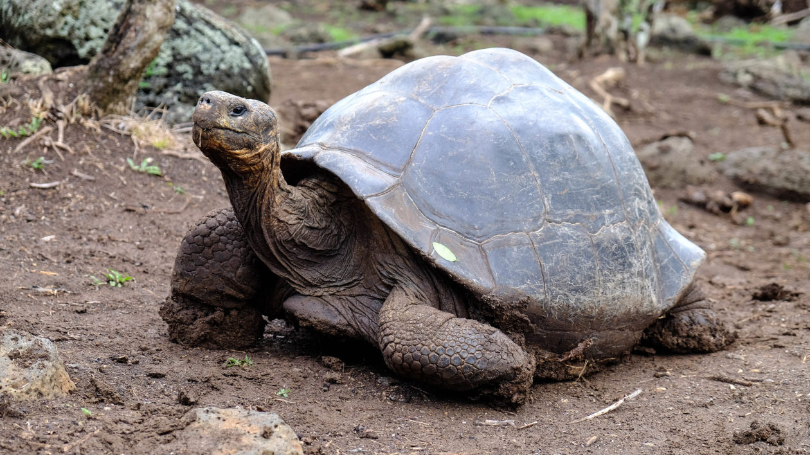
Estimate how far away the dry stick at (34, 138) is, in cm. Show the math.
Edge pixels: (13, 151), (52, 126)
Actual span ≈ 33.2 cm
Span in the image = √((52 - 13)² + (151 - 126)²) = 46 px
Focal length ≈ 760 px
Depth = focal length × actual span / span in the image = 760 × 33.2 / 46 = 548.5 cm
